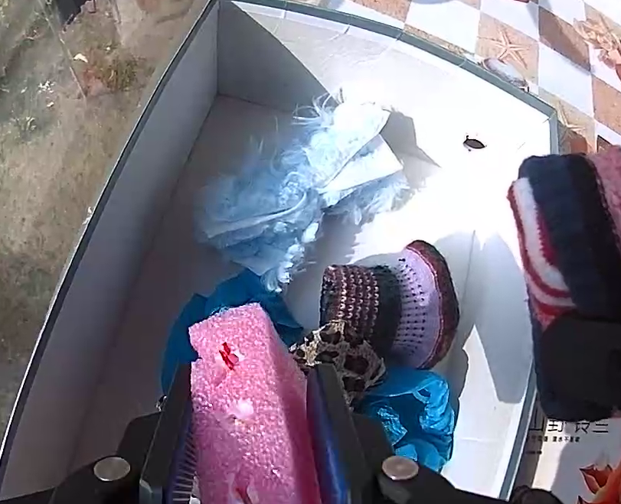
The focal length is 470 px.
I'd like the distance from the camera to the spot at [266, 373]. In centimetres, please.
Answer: 10.2 cm
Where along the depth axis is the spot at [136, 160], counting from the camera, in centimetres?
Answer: 19.6 cm
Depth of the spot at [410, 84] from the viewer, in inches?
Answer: 10.3 in
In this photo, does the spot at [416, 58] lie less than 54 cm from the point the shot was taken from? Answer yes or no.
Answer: Yes
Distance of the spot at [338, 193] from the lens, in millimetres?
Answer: 268 mm
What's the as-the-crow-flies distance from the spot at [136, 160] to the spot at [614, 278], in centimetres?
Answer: 18.7 cm
